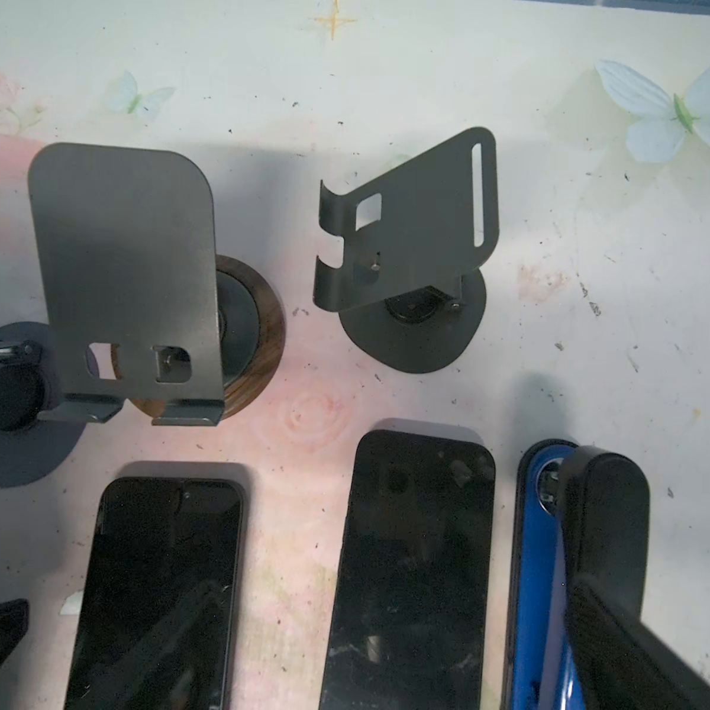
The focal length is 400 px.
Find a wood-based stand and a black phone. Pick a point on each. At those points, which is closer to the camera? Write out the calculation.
Wood-based stand: at (131, 264), depth: about 16.0 cm
Black phone: at (162, 584), depth: about 19.1 cm
Compare the depths: 16.0 < 19.1
Closer: wood-based stand
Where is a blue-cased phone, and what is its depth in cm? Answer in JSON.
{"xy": [533, 584], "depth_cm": 19.1}
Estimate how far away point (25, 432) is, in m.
0.215
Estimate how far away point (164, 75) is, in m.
0.278
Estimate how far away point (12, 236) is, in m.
0.245
